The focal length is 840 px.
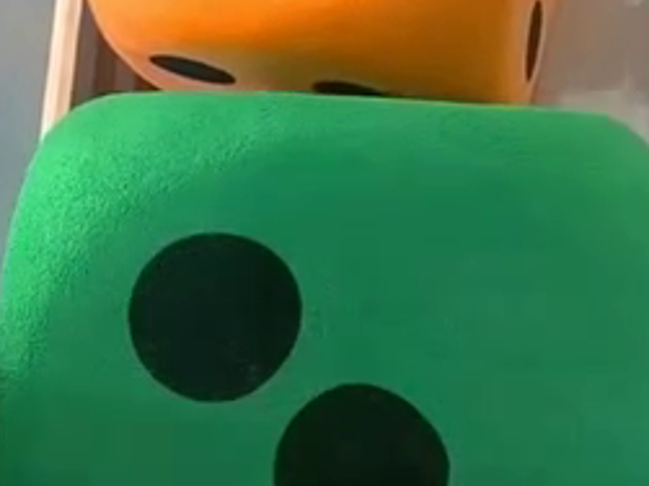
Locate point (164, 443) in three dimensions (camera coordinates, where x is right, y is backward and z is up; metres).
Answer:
(-0.016, -0.086, -0.020)

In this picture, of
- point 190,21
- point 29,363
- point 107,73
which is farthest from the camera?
point 107,73

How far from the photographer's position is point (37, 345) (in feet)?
0.28

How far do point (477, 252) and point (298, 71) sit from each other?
0.06m

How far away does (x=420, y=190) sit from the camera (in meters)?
0.09

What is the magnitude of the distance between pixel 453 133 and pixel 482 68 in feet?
0.16

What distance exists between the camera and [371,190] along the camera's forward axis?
0.284 feet

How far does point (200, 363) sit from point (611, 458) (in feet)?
0.14

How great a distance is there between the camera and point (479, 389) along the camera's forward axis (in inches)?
3.42

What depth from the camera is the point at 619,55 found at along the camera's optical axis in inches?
7.65

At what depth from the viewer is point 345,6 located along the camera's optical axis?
12.4cm

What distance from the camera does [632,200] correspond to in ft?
0.29

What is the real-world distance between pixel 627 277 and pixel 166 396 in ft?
0.16

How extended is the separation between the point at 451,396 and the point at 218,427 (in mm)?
24

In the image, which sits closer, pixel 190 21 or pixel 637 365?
pixel 637 365

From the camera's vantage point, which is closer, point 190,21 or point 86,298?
point 86,298

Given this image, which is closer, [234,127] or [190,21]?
[234,127]

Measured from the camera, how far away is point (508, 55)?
0.14 meters

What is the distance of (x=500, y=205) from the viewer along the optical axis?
8.7 centimetres

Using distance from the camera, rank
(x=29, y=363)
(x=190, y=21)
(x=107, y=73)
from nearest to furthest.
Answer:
(x=29, y=363) → (x=190, y=21) → (x=107, y=73)

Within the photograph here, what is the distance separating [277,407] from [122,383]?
0.052 ft

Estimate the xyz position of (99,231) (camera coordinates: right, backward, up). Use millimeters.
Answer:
(-23, -85, 1)

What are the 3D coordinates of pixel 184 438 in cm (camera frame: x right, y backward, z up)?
(-1.4, -8.6, -2.0)
